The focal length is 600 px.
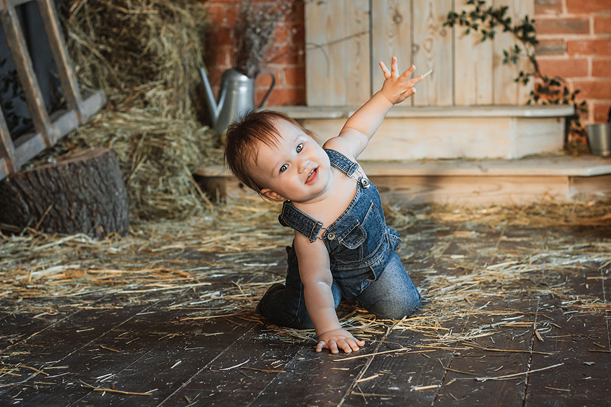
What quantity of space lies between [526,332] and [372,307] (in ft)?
1.40

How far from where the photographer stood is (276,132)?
152 centimetres

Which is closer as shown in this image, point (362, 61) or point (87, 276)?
point (87, 276)

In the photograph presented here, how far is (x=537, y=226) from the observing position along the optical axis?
285 centimetres

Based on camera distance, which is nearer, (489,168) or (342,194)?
(342,194)

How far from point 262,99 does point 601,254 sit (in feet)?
7.75

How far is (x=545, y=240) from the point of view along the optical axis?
2588mm

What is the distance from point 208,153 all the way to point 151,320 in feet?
6.58

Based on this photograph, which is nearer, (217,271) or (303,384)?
(303,384)

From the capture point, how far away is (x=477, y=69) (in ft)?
11.8

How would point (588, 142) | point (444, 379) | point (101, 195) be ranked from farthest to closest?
point (588, 142) → point (101, 195) → point (444, 379)

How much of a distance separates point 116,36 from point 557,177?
264cm

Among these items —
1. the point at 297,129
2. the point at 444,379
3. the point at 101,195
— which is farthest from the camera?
the point at 101,195

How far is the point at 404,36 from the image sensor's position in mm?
3643

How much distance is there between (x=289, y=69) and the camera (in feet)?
13.0

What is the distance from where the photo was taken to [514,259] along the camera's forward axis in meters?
2.29

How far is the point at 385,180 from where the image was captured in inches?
133

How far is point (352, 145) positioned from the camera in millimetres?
1734

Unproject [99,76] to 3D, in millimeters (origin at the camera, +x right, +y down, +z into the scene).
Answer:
(-1231, -761, 3615)

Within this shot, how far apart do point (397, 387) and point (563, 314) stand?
68 centimetres

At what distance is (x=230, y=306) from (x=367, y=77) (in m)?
2.19

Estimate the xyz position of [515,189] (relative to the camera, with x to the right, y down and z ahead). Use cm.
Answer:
(113, -8, 324)

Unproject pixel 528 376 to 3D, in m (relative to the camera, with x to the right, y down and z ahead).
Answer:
(0.49, 0.38, 1.32)
